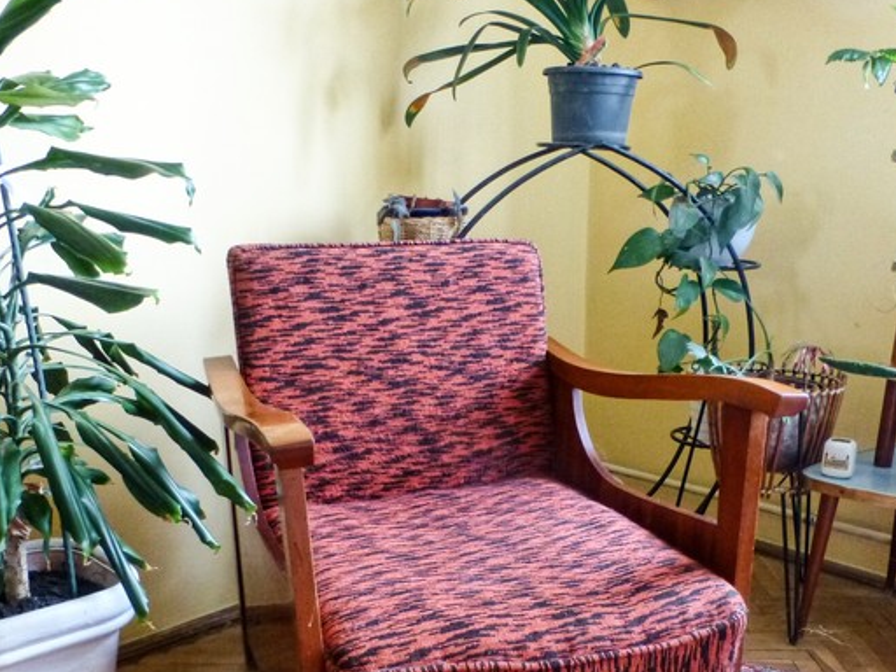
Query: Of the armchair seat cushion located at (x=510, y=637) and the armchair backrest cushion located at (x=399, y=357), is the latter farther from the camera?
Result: yep
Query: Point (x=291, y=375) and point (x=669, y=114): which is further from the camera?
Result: point (x=669, y=114)
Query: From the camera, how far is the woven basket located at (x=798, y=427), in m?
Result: 1.96 m
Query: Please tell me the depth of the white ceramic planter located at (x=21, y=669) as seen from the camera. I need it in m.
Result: 1.52 m
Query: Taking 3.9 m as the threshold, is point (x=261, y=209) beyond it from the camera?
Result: nope
